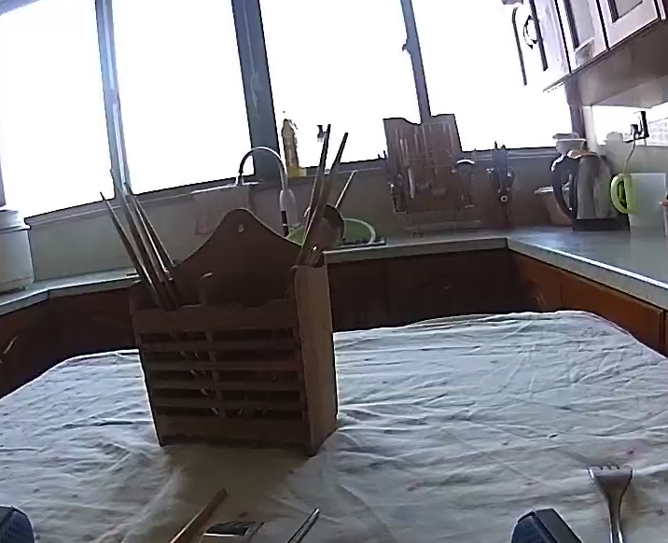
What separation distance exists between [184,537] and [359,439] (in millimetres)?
171

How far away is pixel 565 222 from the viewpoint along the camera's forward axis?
1.85 metres

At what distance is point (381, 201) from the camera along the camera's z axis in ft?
6.87

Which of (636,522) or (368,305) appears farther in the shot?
(368,305)

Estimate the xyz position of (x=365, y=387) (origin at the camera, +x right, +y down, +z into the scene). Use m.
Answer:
(0.031, 0.113, 0.555)

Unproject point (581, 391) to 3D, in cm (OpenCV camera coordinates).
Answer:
(22.1, 9.9, 46.8)

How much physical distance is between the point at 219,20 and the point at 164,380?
2.26 m

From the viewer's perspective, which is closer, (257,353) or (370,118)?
(257,353)

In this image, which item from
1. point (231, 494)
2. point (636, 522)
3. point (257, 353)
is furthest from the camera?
point (257, 353)

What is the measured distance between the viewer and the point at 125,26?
236.0cm

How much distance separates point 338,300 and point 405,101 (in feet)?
3.51

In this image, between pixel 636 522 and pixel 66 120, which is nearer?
pixel 636 522

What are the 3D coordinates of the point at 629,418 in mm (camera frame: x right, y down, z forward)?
(232, 105, 394)

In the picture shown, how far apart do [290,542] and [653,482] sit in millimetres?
222

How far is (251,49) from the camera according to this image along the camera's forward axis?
2314mm

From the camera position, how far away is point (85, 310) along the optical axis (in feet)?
5.55

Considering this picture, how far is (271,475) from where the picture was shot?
14.79 inches

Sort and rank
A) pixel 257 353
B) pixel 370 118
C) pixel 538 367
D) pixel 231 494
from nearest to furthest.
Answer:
pixel 231 494 → pixel 257 353 → pixel 538 367 → pixel 370 118

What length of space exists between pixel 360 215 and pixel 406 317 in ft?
2.03

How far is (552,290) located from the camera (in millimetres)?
1180

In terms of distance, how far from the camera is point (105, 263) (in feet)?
7.48

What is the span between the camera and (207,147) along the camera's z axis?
7.855ft

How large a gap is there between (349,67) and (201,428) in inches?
83.30
